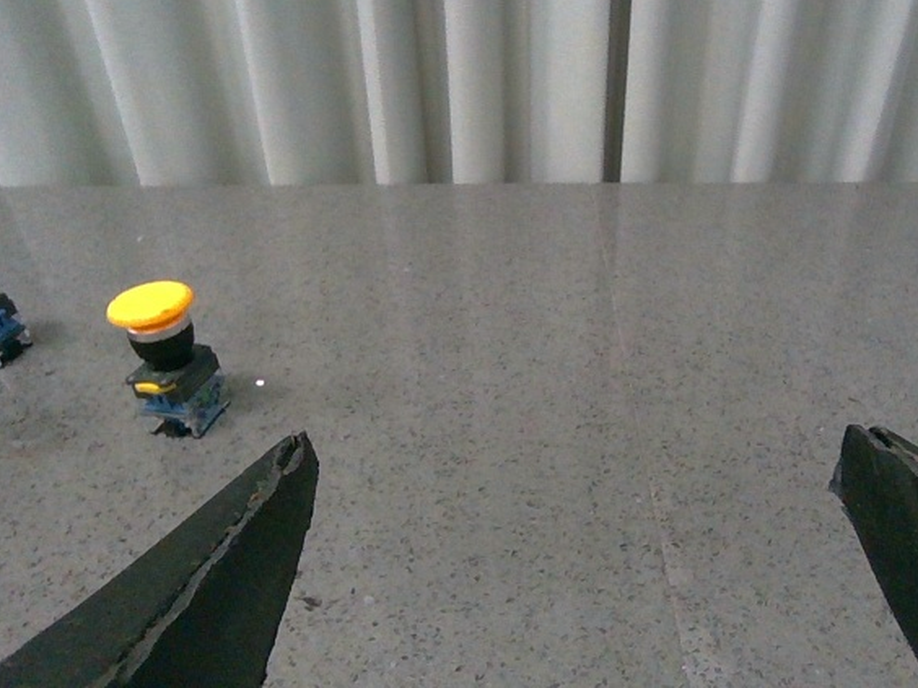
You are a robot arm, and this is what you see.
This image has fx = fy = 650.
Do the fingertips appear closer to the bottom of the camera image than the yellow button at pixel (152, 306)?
yes
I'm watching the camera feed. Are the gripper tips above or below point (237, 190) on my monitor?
below
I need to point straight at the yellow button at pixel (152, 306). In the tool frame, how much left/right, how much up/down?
left by 18.0 cm, then down by 8.8 cm
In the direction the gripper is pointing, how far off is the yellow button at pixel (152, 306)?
19.5 cm
